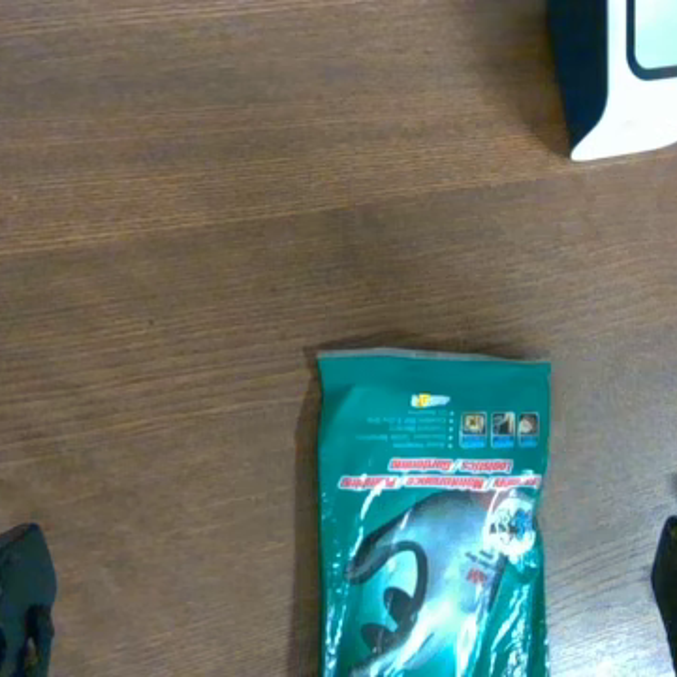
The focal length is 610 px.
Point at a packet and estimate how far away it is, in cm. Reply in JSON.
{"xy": [437, 420], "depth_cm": 34.0}
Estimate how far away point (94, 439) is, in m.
0.316
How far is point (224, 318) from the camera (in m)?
0.335
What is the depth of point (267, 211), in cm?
34.5
